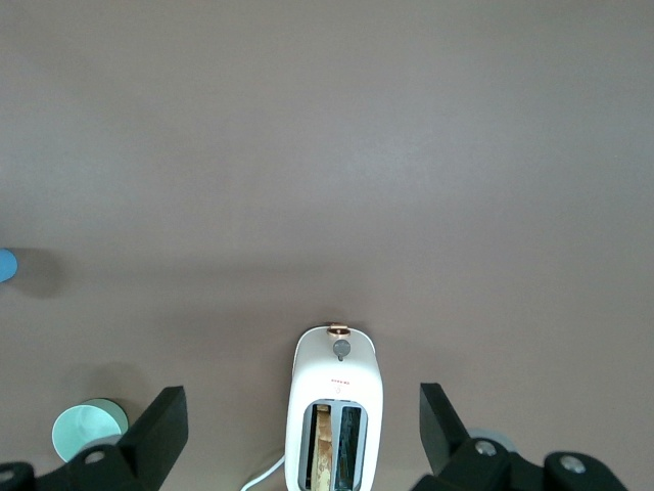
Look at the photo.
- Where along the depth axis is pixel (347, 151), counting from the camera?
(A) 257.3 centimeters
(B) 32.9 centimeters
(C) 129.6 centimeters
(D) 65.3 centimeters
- D
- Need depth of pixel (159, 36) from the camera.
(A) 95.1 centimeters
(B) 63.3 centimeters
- B
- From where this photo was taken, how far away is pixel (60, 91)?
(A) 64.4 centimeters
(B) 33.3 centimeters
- A
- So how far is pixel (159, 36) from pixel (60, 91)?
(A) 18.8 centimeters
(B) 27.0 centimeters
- A
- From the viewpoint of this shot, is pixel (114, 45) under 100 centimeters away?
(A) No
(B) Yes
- B
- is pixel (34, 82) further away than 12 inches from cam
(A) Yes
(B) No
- A
